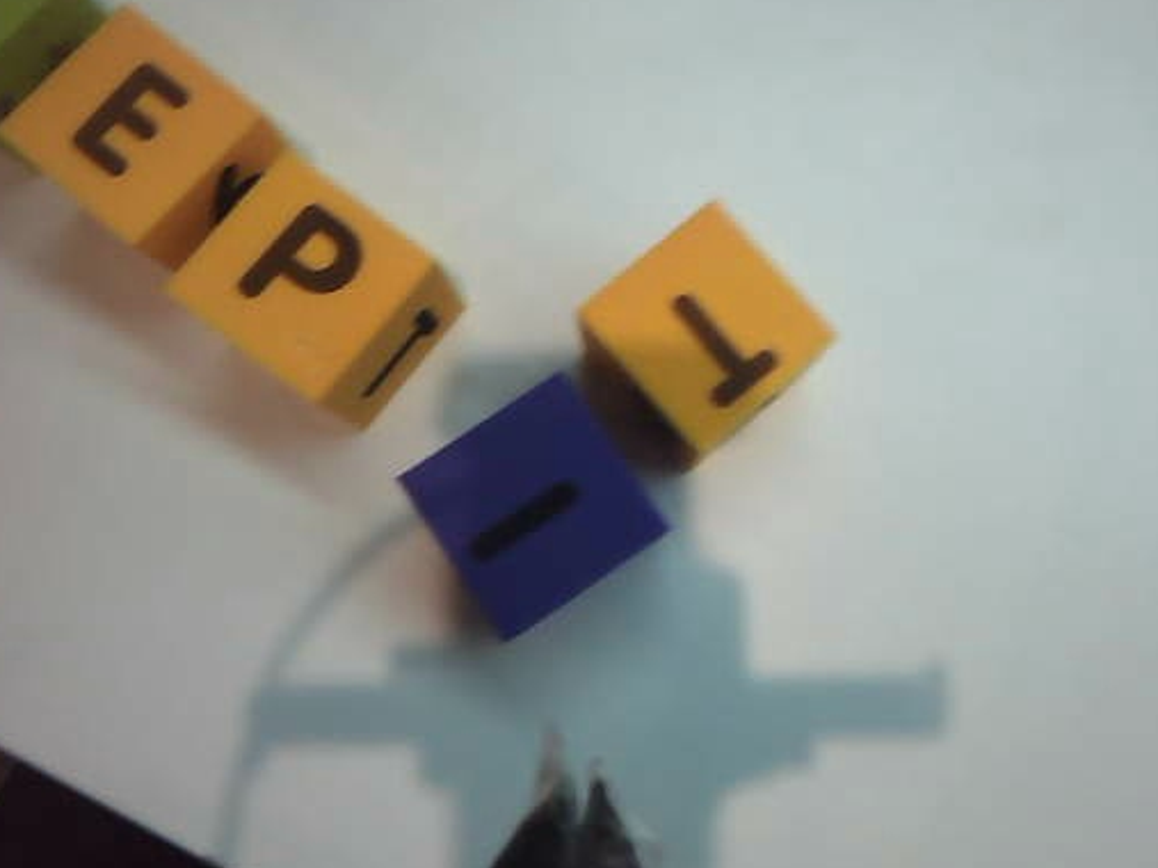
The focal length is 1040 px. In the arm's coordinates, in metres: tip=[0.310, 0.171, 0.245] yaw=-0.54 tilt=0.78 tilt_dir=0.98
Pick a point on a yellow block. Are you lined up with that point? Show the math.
Yellow block: pixel (709, 334)
Spot straight below the gripper: (612, 688)
Error right in the image ≈ 0.023 m
Error up in the image ≈ 0.093 m
Image right, in the arm's axes = (cos(yaw), sin(yaw)) = (cos(-0.54), sin(-0.54)) = (0.858, -0.514)
Image up, in the arm's axes = (-sin(yaw), cos(yaw)) = (0.514, 0.858)
Move = error right · image right + error up · image up = 0.023 · (0.858, -0.514) + 0.093 · (0.514, 0.858) = (0.068, 0.068) m
Goal = tip + move = (0.310, 0.171) + (0.068, 0.068) = (0.378, 0.239) m
Length of the move = √(0.068² + 0.068²) = 0.096 m
Lined up (within 0.02 m)? 0.096 ≥ 0.02, so no
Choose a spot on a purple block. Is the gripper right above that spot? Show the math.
Purple block: pixel (540, 503)
Spot straight below the gripper: (612, 688)
Error right in the image ≈ -0.019 m
Error up in the image ≈ 0.047 m
Image right, in the arm's axes = (cos(yaw), sin(yaw)) = (cos(-0.54), sin(-0.54)) = (0.858, -0.514)
Image up, in the arm's axes = (-sin(yaw), cos(yaw)) = (0.514, 0.858)
Move = error right · image right + error up · image up = -0.019 · (0.858, -0.514) + 0.047 · (0.514, 0.858) = (0.008, 0.050) m
Goal = tip + move = (0.310, 0.171) + (0.008, 0.050) = (0.318, 0.221) m
Length of the move = √(0.008² + 0.050²) = 0.051 m
Lined up (within 0.02 m)? 0.051 ≥ 0.02, so no
